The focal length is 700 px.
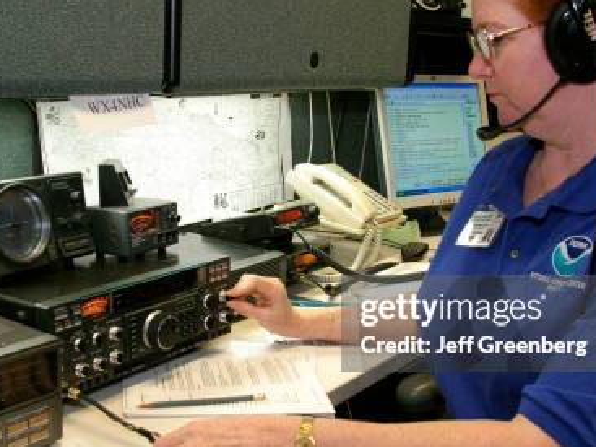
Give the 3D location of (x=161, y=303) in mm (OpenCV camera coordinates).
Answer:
(-183, 106, 935)

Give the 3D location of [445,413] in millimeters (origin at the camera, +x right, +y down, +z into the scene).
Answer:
(227, 293, 1111)

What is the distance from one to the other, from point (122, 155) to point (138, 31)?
1.18 ft

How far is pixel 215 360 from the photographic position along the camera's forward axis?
1.00 metres

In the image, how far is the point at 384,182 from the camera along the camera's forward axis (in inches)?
67.8

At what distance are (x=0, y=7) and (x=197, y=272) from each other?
431mm

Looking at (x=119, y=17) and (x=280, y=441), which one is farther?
(x=119, y=17)

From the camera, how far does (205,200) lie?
4.96 feet

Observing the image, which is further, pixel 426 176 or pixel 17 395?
pixel 426 176

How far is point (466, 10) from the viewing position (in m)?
1.79

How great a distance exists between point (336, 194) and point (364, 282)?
235 millimetres

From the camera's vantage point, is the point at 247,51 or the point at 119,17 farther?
the point at 247,51

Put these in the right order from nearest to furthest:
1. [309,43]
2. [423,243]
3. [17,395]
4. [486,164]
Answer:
[17,395]
[486,164]
[309,43]
[423,243]

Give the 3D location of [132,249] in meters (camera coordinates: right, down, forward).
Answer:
(-0.24, 0.04, 1.00)

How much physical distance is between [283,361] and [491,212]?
0.36 metres

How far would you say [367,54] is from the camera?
4.80 ft

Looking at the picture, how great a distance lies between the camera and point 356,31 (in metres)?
1.42

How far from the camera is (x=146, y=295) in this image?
3.02 feet

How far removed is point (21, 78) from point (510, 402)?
742 mm

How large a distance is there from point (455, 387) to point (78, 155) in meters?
0.76

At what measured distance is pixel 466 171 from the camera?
72.8 inches

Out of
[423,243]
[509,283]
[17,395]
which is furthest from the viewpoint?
[423,243]

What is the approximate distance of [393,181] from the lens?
5.57ft
